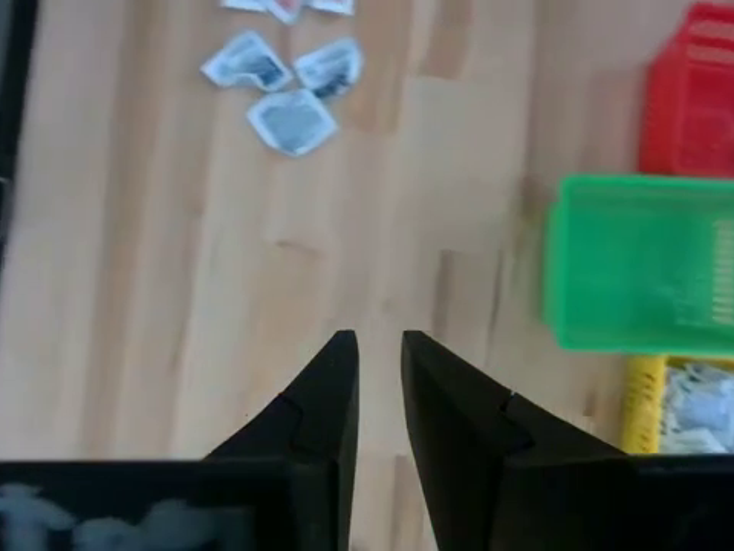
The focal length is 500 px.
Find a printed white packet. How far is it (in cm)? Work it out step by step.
Position in the image: (326, 68)
Opposite edges: (303, 84), (363, 56)
Size in pixels = sqrt((363 - 303)**2 + (84 - 56)**2) = 66 px
True size ~ 4.9 cm
Distance from the camera = focal length * true size / size in pixels = 500 * 4.9 / 66 = 37.1 cm
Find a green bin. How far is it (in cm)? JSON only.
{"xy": [670, 274], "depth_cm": 37.3}
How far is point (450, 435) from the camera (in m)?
0.08
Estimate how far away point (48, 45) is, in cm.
36.4
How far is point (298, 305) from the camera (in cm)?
36.7
